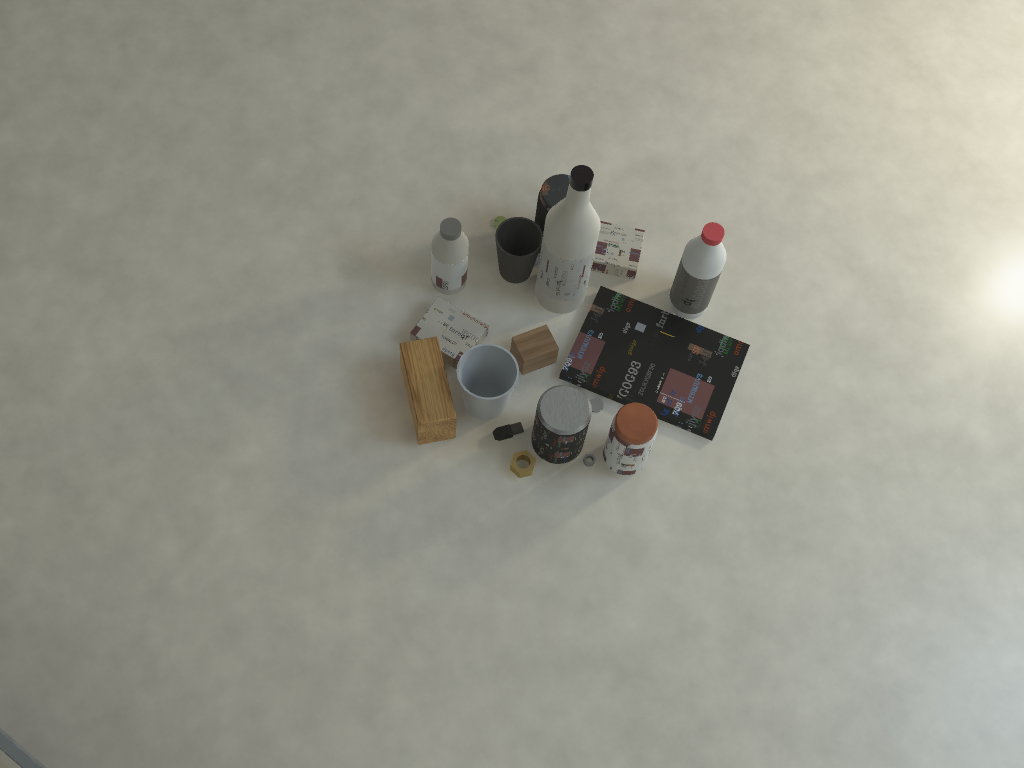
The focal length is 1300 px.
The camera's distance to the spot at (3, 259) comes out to 1.91 meters.
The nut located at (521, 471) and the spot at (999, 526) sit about 0.67 meters from each other.
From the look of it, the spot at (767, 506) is 1.81 meters from the camera.
